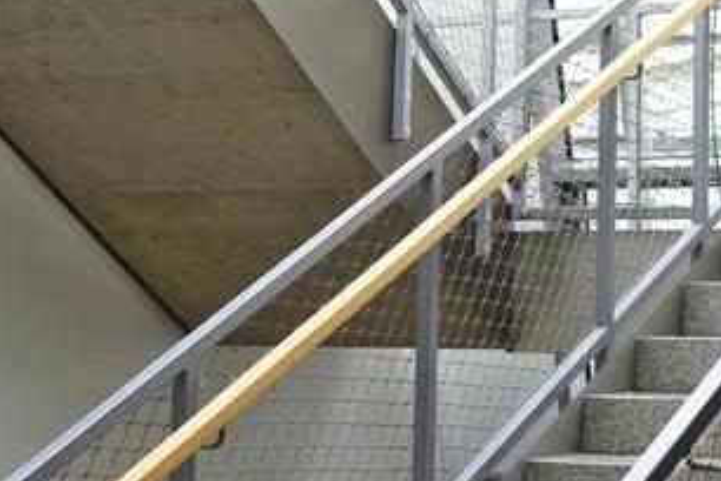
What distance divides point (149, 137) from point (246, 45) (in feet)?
2.44

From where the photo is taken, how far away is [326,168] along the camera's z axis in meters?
5.23

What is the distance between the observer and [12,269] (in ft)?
18.6

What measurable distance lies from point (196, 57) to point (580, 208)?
1.48 m

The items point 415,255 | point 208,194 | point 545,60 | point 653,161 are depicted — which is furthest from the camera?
point 653,161

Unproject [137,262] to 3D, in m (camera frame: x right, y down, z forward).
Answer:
(-0.79, 0.08, 6.16)

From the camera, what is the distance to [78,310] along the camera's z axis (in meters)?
5.99

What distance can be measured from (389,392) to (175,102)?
252 centimetres

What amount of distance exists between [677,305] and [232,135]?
1.41 meters

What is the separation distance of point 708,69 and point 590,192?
302 cm

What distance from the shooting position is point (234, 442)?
6.62 meters

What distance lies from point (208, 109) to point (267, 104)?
199 millimetres

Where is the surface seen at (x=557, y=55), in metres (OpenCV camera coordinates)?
(0.50, -0.47, 4.34)

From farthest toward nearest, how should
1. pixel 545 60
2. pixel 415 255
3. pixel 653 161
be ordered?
pixel 653 161, pixel 545 60, pixel 415 255

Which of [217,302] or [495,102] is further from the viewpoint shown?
[217,302]

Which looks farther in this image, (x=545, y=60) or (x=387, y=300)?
(x=387, y=300)

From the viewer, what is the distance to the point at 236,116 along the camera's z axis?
199 inches

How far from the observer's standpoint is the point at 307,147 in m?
5.13

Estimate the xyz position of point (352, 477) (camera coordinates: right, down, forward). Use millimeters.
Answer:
(-33, 975, 7174)

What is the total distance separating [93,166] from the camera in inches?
220

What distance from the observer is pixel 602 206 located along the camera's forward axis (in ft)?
14.7

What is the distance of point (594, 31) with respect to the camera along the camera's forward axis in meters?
4.41

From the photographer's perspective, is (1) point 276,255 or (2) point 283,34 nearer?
(2) point 283,34
